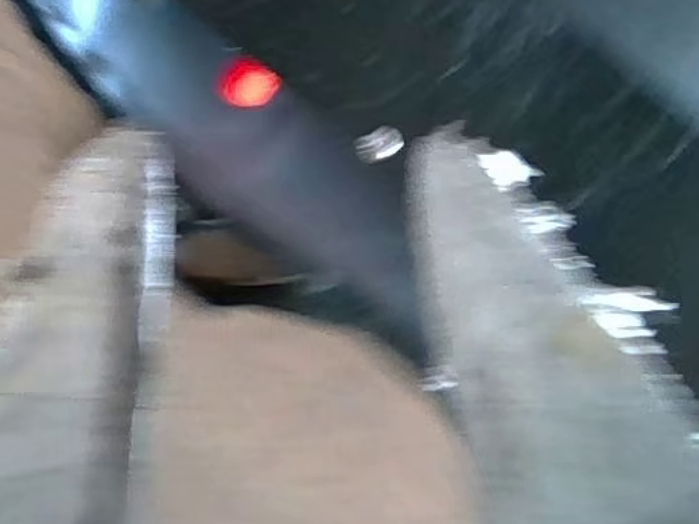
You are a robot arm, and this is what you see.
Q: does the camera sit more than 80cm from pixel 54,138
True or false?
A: false
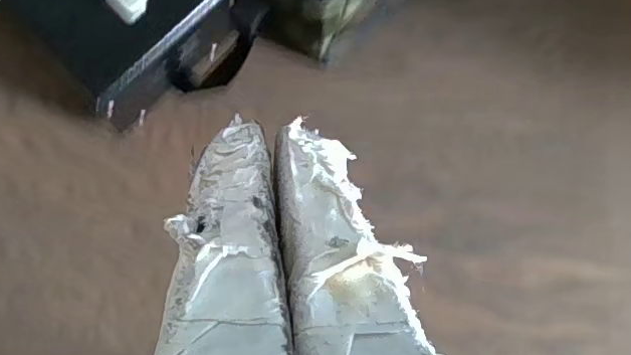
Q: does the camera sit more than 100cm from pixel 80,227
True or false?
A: false
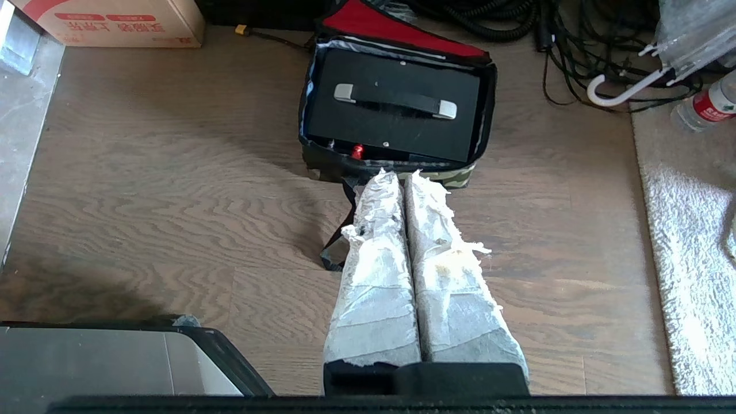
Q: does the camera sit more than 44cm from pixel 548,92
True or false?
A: true
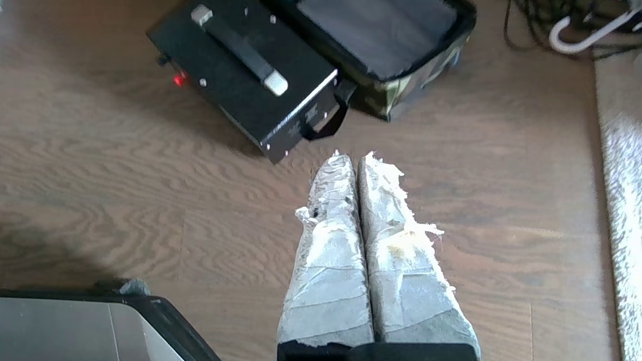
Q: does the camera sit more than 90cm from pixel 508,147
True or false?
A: false
